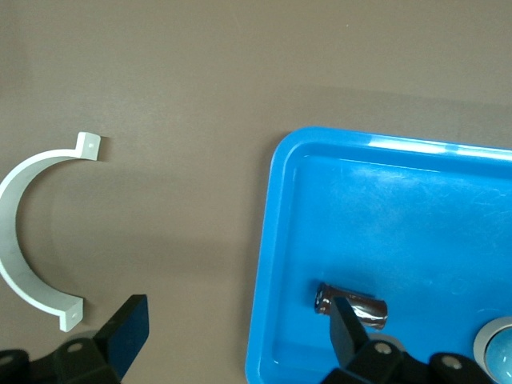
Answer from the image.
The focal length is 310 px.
Q: Homework: given the wrist camera view, must the robot's hand move up or down to point directly at the tray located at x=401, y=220?
A: up
Q: What is the forward (approach-axis) distance from the jaw tips to the white curved bracket (millimeters)? Roughly is fine. Digits only.
A: 142
Q: Still short of the tray after the jaws advance 110 millimetres straight ahead? (yes/no)
A: yes
Q: If I wanted my jaws lined up with the tray, how far would I slide sideways (millimeters)? Roughly is fine.
A: right by 147
Q: gripper to the white curved bracket: go left or go right?
A: left
